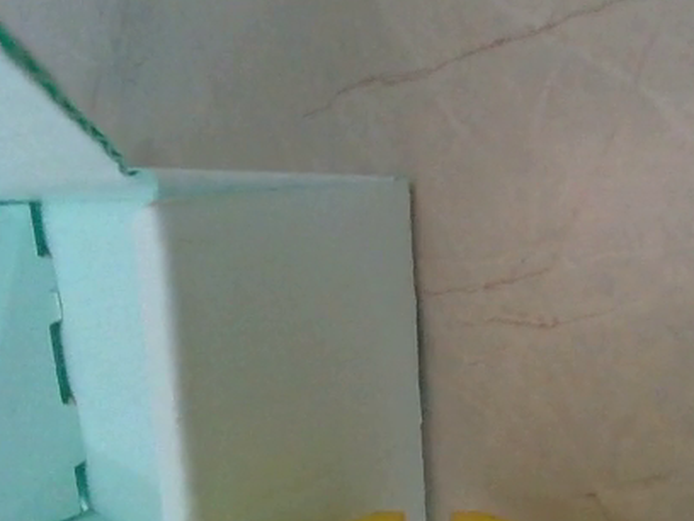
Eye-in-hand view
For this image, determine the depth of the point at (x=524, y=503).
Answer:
9cm
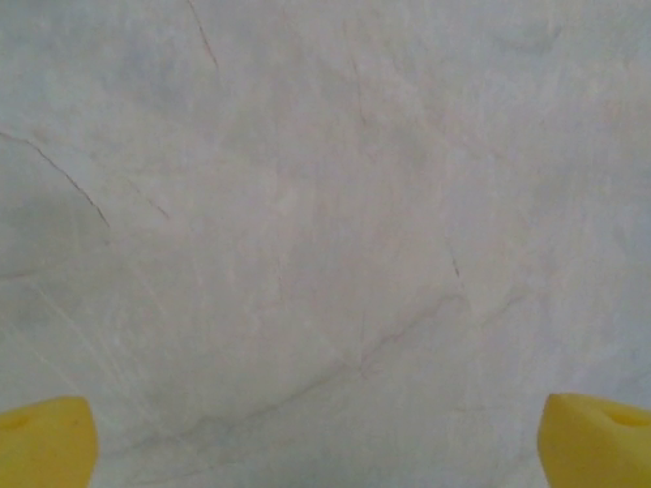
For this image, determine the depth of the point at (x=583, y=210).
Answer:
32cm
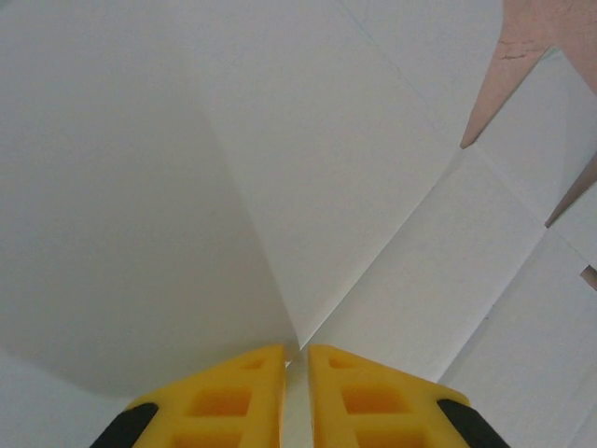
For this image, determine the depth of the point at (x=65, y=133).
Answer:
8cm
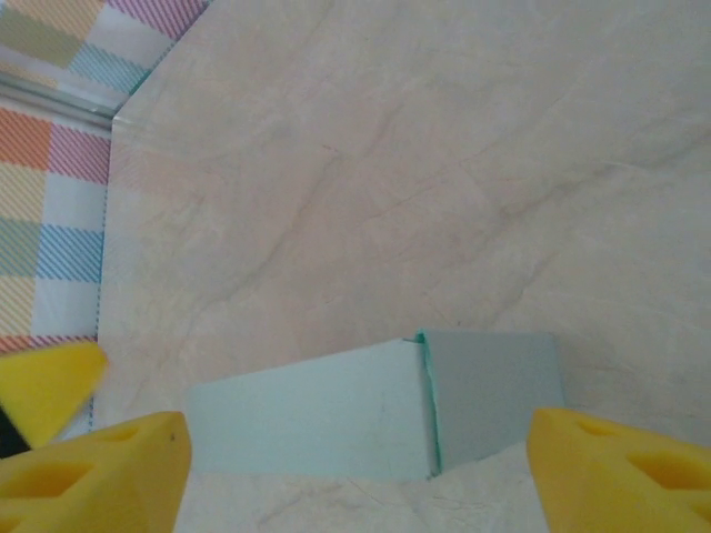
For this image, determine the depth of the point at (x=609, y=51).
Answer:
20cm
